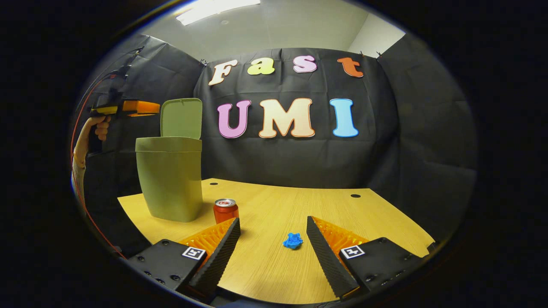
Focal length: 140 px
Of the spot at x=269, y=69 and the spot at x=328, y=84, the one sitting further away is the spot at x=269, y=69.
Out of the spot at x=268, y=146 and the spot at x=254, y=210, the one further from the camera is the spot at x=268, y=146.
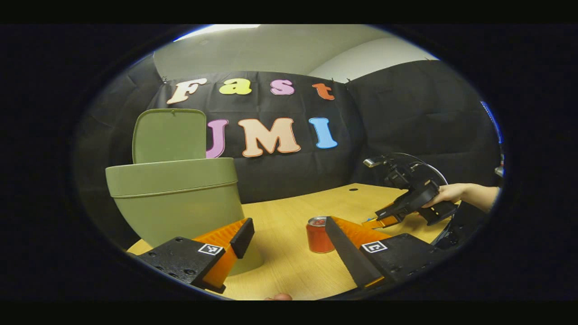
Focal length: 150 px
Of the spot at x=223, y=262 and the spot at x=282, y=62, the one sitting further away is the spot at x=282, y=62.
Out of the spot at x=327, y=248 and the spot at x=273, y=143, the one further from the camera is the spot at x=273, y=143.
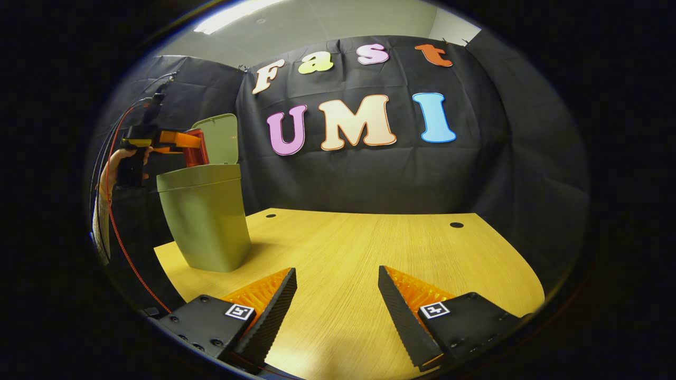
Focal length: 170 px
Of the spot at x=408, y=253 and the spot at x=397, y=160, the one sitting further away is the spot at x=397, y=160.
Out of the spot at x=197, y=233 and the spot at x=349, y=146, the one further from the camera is the spot at x=349, y=146.
